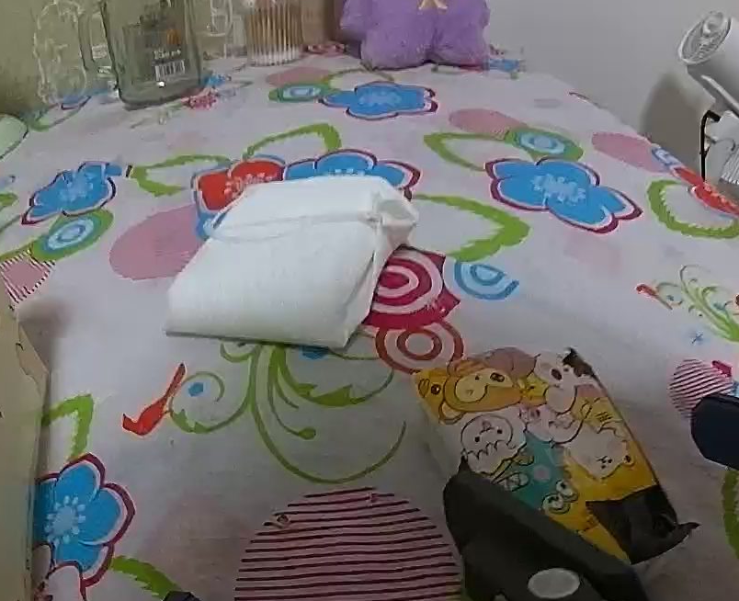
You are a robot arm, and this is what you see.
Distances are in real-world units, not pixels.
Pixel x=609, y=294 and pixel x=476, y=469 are 12.5 centimeters apart.
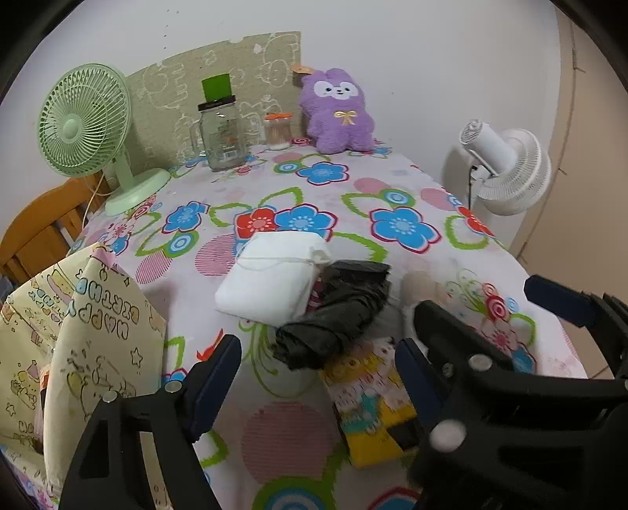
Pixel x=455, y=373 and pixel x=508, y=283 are 20.2 centimeters apart.
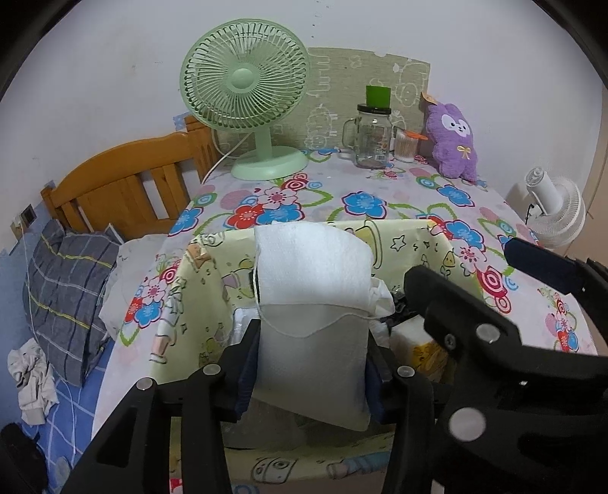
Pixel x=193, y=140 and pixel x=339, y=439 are 65.2 centimeters apart.
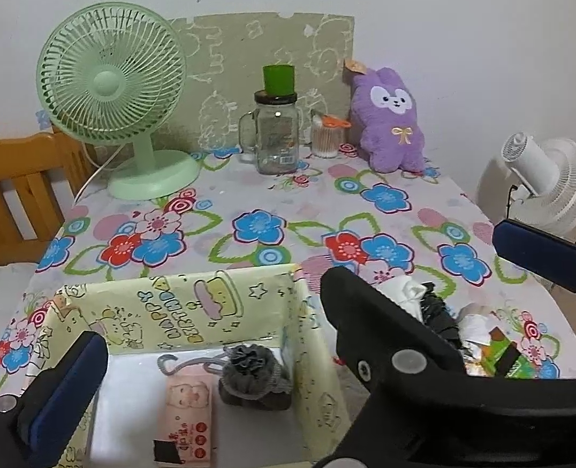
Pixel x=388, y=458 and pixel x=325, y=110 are 69.1 centimeters apart.
